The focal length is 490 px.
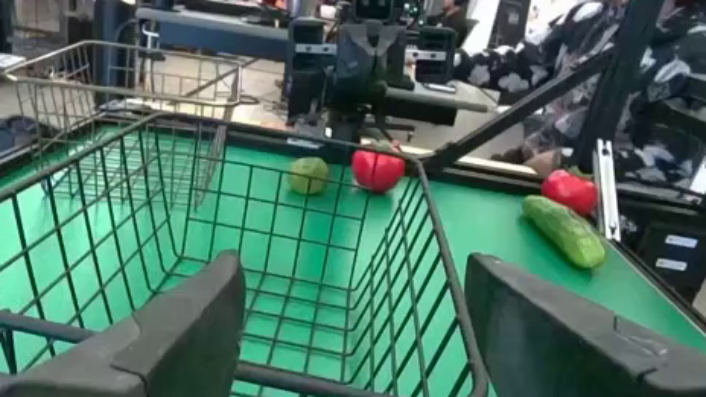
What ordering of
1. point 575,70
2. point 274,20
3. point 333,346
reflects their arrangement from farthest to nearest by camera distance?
point 274,20 → point 575,70 → point 333,346

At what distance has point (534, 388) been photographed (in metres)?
0.08

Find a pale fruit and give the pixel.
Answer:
[308,175]

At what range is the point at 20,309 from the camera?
315 mm

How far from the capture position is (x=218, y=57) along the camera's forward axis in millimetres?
1073

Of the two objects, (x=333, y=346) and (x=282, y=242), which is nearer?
(x=333, y=346)

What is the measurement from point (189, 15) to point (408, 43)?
26.65 inches

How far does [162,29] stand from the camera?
104.6 centimetres

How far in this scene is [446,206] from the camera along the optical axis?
66.4 centimetres

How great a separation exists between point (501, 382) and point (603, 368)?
0.03m

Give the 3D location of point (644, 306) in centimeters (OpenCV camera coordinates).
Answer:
(28.5, 10.6, 50.8)

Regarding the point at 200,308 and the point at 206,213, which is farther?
the point at 206,213

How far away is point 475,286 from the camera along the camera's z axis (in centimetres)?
10.3

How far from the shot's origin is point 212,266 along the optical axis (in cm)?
9.5

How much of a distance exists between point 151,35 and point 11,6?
11.825 feet

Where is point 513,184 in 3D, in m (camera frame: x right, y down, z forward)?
(0.242, -0.021, 0.771)

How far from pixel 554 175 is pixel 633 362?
692 millimetres

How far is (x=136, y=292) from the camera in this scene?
36.6 cm
